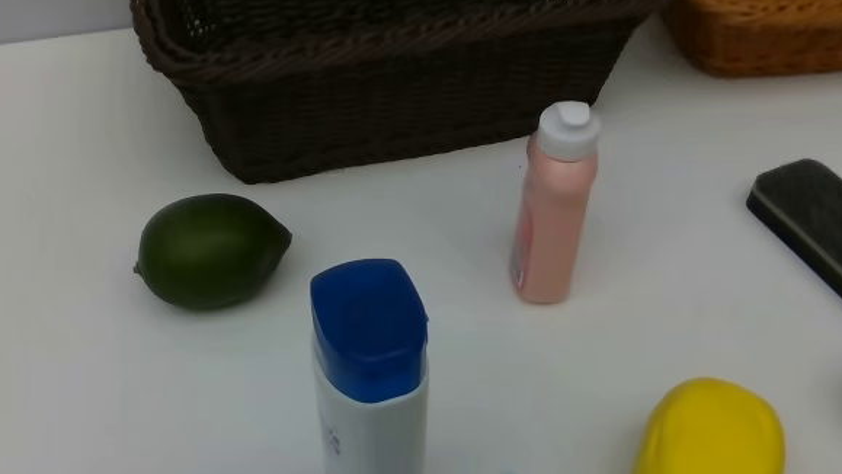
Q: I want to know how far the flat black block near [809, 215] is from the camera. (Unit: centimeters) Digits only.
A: 51.0
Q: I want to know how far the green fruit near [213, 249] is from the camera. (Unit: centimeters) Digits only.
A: 44.7
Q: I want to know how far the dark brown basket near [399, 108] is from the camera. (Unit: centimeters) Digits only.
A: 51.1
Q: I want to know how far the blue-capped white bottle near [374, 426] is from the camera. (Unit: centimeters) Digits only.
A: 26.9
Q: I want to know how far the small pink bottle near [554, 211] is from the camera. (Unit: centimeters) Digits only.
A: 43.0
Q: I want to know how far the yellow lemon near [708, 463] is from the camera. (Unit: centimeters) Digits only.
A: 36.2
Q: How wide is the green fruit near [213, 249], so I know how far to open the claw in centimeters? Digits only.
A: 6.6
